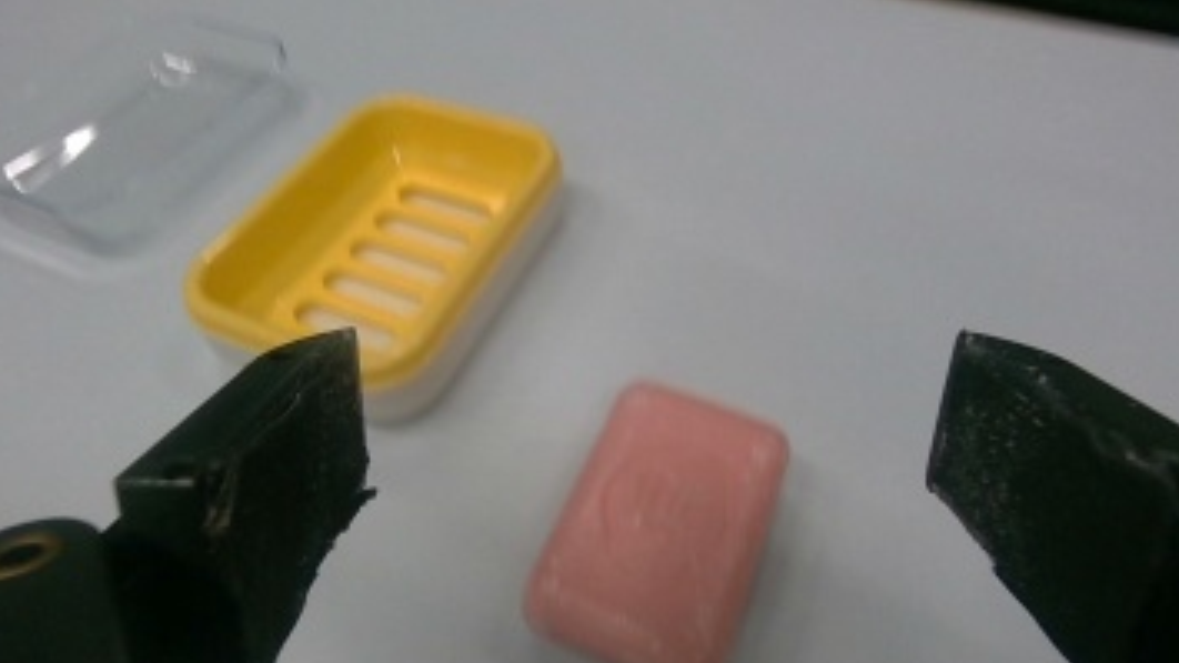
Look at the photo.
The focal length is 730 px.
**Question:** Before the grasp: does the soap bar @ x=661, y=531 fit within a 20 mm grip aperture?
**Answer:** no

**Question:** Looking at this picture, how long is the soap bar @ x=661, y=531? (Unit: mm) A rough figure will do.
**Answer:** 76 mm

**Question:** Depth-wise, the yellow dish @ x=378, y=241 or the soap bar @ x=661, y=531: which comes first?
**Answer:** the soap bar

